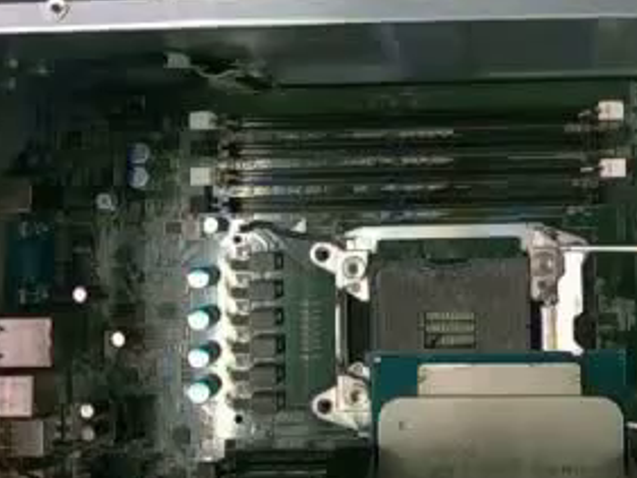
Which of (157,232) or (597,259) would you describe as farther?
(157,232)

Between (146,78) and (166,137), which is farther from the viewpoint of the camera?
(166,137)

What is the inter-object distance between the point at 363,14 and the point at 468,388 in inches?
3.17

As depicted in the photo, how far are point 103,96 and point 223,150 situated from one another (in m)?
0.052

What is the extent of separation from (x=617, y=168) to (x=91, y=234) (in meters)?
0.197

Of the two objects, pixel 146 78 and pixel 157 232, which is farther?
pixel 157 232

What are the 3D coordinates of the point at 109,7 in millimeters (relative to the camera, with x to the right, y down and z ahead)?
(-44, -50, 196)

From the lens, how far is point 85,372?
357 mm

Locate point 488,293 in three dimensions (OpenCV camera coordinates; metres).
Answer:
(0.062, 0.020, 0.327)

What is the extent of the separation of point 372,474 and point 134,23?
106 millimetres

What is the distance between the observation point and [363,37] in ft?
0.874

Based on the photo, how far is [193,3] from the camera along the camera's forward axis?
19.3 cm

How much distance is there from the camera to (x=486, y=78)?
32.6 cm

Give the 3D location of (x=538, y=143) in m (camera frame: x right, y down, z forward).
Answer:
(0.081, -0.035, 0.325)

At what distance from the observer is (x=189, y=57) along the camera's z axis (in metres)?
0.304

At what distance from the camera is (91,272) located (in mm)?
356

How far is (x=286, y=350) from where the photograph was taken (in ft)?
1.129

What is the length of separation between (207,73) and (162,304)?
0.294 feet

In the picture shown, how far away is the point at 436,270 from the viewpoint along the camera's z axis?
0.330 m

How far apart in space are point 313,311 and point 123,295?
72mm

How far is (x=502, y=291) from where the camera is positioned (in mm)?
326
